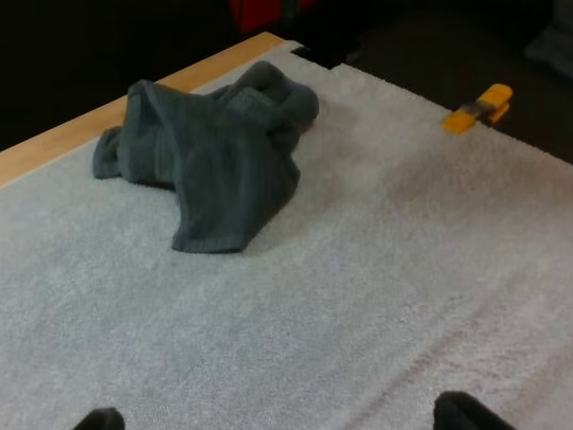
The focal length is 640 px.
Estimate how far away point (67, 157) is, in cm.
53.5
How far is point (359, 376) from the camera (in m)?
0.400
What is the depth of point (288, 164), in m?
0.506
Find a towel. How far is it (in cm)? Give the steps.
Pixel: (218, 147)
Opposite edges: (148, 82), (282, 205)
Span in the image = √((282 − 148)² + (205 − 82)²) = 182 px
True span ≈ 13.9 cm
Distance = focal length × true span / span in the image = 640 × 13.9 / 182 = 48.9 cm
